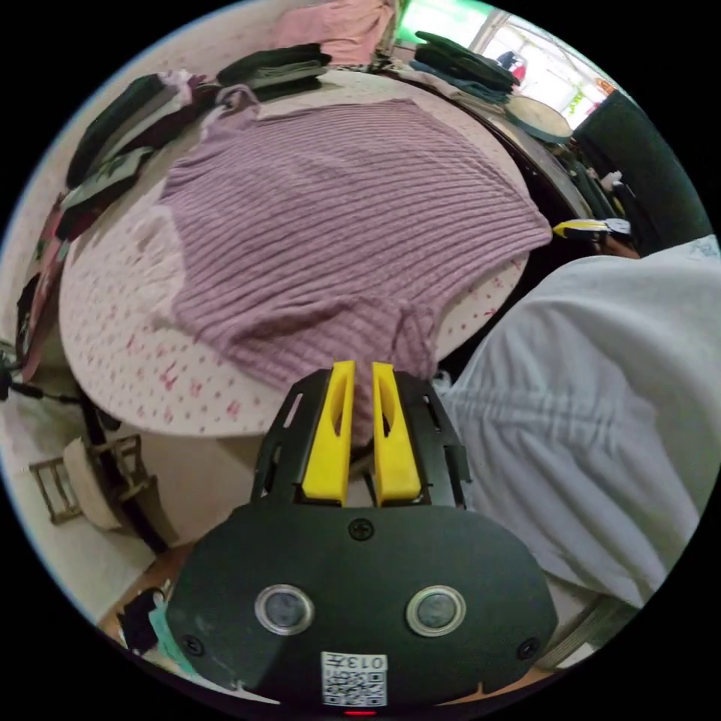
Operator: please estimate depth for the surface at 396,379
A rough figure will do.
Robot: 11 cm.
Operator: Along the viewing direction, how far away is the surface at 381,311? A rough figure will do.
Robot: 23 cm.
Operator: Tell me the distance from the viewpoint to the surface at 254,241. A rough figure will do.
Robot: 21 cm.
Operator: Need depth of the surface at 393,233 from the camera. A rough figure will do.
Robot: 24 cm.
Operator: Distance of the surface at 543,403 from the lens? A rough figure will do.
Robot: 12 cm.
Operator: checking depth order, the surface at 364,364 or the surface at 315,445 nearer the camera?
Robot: The surface at 315,445.
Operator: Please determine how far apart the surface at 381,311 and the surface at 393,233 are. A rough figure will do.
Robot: 11 cm.
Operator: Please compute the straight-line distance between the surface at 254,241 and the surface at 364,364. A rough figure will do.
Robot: 20 cm.
